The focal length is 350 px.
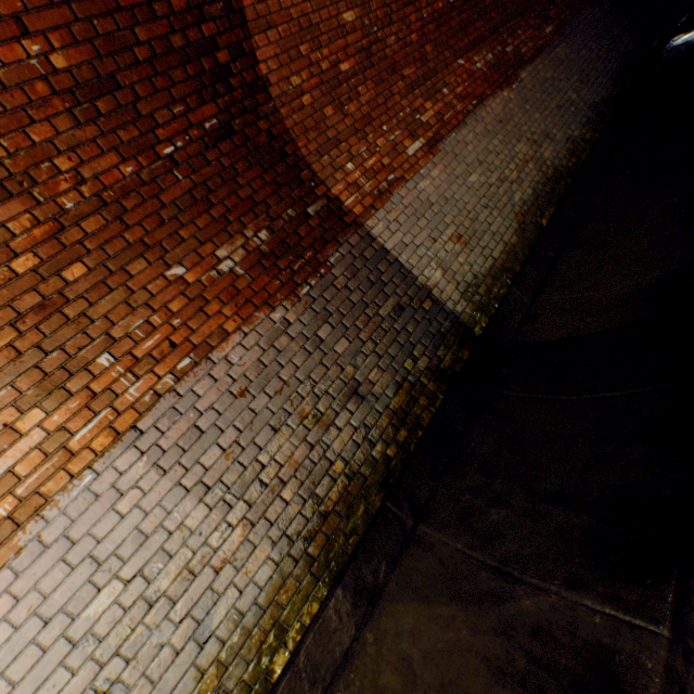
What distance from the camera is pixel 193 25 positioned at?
2703 millimetres

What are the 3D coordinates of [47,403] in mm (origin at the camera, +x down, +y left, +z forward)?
(341, 1797, 2080)

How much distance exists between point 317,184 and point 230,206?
0.89 metres

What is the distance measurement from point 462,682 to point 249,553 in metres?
1.31

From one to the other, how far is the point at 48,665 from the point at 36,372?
5.05 feet

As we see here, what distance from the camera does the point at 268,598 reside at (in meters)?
2.14

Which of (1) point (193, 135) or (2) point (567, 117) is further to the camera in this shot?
(2) point (567, 117)

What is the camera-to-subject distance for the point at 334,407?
2.68 meters

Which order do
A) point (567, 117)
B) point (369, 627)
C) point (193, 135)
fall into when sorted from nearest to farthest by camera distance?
1. point (369, 627)
2. point (193, 135)
3. point (567, 117)

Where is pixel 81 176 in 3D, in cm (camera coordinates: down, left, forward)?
(-115, 178, 233)

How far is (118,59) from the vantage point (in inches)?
94.7

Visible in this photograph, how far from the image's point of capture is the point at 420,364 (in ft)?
10.0

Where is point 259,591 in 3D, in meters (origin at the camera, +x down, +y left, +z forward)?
(1.51, 0.54, 2.14)

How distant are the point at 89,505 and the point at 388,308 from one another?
2.53 metres

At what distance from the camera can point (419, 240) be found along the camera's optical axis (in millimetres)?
3553

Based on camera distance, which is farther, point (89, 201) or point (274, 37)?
point (274, 37)

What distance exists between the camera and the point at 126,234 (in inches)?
97.2

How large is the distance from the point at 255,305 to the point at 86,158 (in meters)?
1.46

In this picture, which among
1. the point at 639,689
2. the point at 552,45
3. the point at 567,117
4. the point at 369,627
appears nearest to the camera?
the point at 639,689

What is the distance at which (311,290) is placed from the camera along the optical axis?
2.95 m

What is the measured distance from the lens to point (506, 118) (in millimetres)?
4855

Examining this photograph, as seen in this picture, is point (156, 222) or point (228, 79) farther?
point (228, 79)

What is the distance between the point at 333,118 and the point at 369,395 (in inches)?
113
